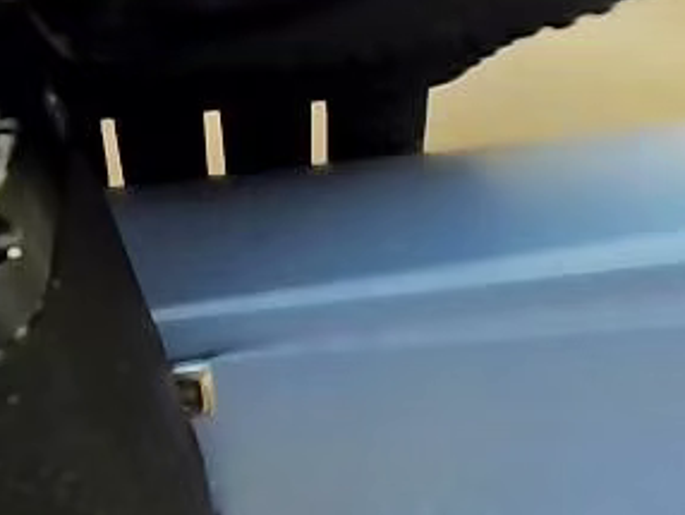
point <171, 274> to point <410, 63> dist (centimeters) = 3.3
point <655, 168> to point <374, 80> dist (centimeters) = 3.2
point <458, 434> to point <417, 338> dist (centimeters) = 1.6
point <655, 168> rearward offset from point <336, 25> (centimeters) = 2.8
point <458, 434> distance to camera (centimeters) = 9.2
point <410, 63> camera depth (centimeters) = 7.9
point <171, 274> depth (centimeters) = 7.8
lens-to-point <374, 80> distance (centimeters) = 8.2
